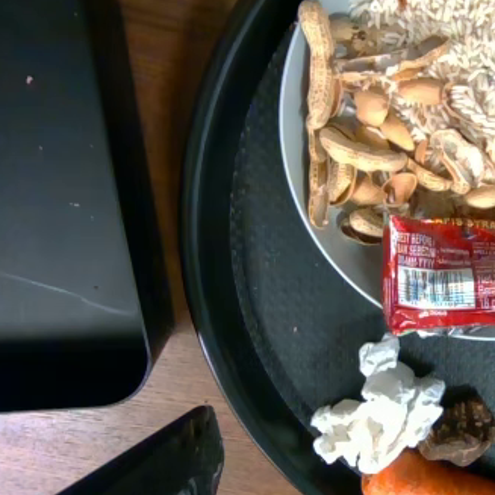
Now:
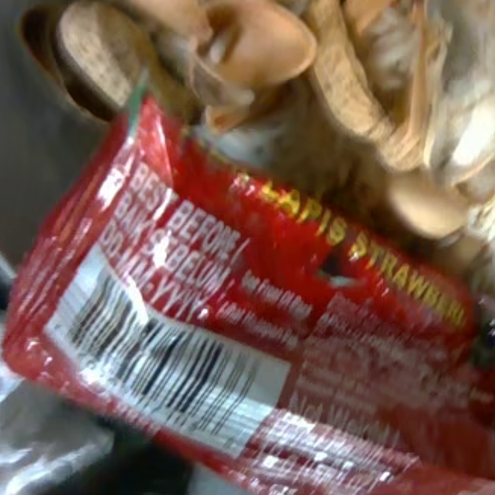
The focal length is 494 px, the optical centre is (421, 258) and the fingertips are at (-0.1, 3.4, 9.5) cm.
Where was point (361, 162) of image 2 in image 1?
[453, 200]
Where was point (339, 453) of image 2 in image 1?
out of view
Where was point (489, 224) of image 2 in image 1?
out of view
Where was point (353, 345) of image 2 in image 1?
[491, 256]
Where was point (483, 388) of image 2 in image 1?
out of view
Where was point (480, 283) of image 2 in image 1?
out of view
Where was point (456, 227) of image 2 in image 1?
out of view
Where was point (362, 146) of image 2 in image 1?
[447, 192]
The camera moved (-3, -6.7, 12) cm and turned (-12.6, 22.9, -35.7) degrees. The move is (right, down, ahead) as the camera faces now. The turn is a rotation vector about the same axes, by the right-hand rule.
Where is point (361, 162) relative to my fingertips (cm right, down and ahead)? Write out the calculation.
Same point in image 1: (453, 200)
Lens distortion: small
Corrected for the turn = (453, 200) rotated by (12.6, -22.9, 35.7) degrees = (326, 56)
Shift in y = 56 − 162 = -106 px
Pixels from centre = 56 − 258 = -202 px
Depth = (focal length × move down − pixels from centre × move ahead) ÷ shift = (494 × (-6.7) − (-202) × 12) ÷ (-106) = (-3309.8 − (-2424)) ÷ (-106) = -885.8 ÷ (-106) = 8.4 cm
Right of the camera = (x − centre x) × depth ÷ focal length = (361 − 421) × 8.4 ÷ 494 = -1.0 cm
Down from the camera = (y − centre y) × depth ÷ focal length = (162 − 258) × 8.4 ÷ 494 = -1.6 cm
Offset = (right, down, depth) − fingertips = (-1.0, -1.6, 8.4) − (-0.1, 3.4, 9.5) = (-0.9, -5.0, -1.1) cm
Between the fingers? no
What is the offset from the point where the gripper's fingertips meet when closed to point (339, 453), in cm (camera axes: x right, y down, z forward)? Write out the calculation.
Same point in image 1: out of view, so can't triangulate
Estimated depth ≈ 7.7 cm
Right of the camera = (x − centre x) × depth ÷ focal length = (339 − 421) × 7.7 ÷ 494 = -1.3 cm
Down from the camera = (y − centre y) × depth ÷ focal length = (453 − 258) × 7.7 ÷ 494 = 3.0 cm
Offset = (right, down, depth) − fingertips = (-1.3, 3.0, 7.7) − (-0.1, 3.4, 9.5) = (-1.2, -0.4, -1.8) cm
Between the fingers? maybe
